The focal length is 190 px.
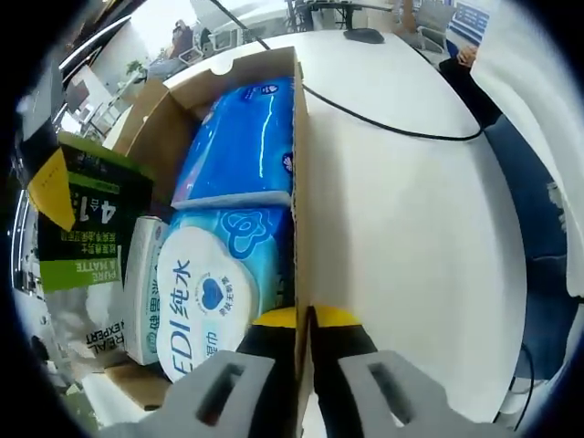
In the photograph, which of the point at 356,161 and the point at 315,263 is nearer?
the point at 315,263

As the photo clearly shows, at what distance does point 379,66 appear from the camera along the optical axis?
0.772ft

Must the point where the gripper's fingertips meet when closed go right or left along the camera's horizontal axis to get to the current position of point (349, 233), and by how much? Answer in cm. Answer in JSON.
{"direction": "right", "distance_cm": 4.0}

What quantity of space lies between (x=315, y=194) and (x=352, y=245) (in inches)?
2.16

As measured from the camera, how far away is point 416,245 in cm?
13.8

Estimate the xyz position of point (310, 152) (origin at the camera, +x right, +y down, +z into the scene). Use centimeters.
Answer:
(0.8, -6.9, 18.4)

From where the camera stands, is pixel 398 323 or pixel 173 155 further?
pixel 173 155

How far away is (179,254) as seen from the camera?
98mm

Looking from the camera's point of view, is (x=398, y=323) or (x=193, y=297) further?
(x=398, y=323)

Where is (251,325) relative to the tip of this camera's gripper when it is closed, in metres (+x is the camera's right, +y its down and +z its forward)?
(-0.022, -0.002, -0.044)

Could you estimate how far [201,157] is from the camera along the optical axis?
0.126 meters

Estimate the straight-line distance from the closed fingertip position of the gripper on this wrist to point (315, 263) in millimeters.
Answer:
32

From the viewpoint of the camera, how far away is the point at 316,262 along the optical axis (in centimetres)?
14.7

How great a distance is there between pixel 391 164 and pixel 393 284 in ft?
0.359

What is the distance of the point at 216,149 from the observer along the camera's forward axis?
125mm

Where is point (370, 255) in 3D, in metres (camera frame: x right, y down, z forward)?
(0.052, 0.026, 0.142)

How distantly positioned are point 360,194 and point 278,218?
0.276ft

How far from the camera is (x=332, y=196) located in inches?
6.44

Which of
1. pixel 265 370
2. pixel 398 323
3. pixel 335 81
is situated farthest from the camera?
pixel 335 81

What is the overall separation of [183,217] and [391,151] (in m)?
0.194

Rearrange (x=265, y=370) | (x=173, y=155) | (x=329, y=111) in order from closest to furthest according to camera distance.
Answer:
(x=265, y=370) < (x=173, y=155) < (x=329, y=111)

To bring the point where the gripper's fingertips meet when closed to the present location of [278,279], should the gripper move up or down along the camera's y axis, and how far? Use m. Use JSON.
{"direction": "up", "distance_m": 0.019}

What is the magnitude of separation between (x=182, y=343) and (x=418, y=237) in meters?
0.186

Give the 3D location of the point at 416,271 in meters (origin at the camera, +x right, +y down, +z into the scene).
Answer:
(0.090, 0.039, 0.131)

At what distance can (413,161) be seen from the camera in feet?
0.535

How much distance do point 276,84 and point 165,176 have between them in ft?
0.461

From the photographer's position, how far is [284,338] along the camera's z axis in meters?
0.071
